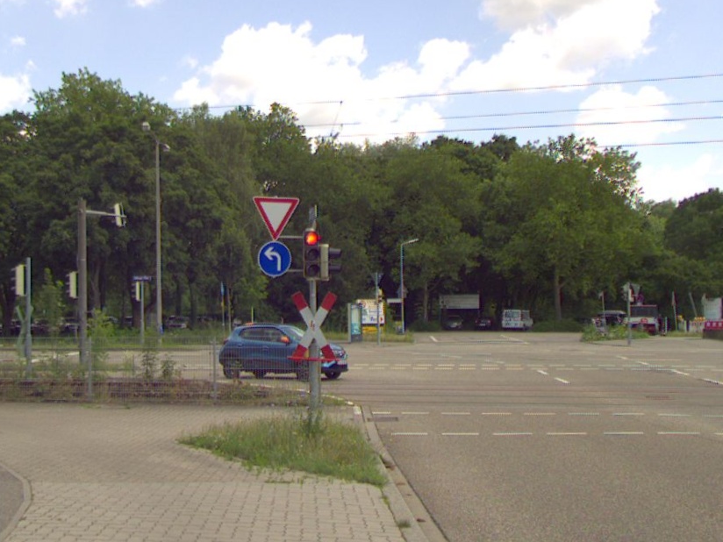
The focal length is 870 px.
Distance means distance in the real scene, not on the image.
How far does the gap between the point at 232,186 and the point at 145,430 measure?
183 ft

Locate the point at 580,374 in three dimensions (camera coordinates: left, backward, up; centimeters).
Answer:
(-561, -2441, -267)

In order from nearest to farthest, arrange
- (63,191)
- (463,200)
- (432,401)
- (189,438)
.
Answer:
(189,438)
(432,401)
(63,191)
(463,200)

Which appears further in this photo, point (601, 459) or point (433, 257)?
point (433, 257)

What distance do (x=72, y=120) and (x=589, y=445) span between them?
56281 mm

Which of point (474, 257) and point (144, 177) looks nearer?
point (144, 177)

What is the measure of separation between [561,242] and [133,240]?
40.3 metres

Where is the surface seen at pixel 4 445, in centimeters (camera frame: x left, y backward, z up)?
(435, -1002, -205)

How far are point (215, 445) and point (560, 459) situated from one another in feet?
12.6

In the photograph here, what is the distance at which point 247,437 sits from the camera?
9.87 meters

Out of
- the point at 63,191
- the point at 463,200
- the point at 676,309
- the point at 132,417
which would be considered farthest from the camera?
the point at 463,200

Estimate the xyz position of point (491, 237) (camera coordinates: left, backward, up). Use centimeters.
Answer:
(-1147, -8374, 293)

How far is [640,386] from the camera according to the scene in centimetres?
2123

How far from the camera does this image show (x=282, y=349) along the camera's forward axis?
918 inches

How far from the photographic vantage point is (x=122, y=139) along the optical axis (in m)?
57.9

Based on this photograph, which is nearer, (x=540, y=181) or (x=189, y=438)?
(x=189, y=438)

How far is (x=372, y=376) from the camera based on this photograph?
24152 millimetres

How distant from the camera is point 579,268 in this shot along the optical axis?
84.1 metres

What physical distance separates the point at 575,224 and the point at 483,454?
69.8 metres

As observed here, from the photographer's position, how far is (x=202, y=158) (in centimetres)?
5848

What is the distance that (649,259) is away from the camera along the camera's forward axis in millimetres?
79583

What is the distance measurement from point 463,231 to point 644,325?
74.9 feet

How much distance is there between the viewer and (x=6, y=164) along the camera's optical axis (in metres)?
55.1
